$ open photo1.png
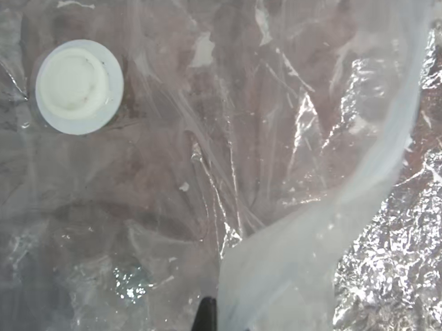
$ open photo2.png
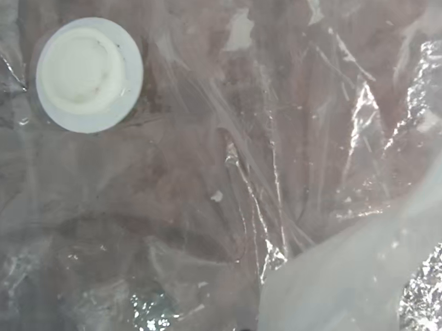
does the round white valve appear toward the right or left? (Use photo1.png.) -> left
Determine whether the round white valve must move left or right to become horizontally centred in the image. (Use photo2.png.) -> right
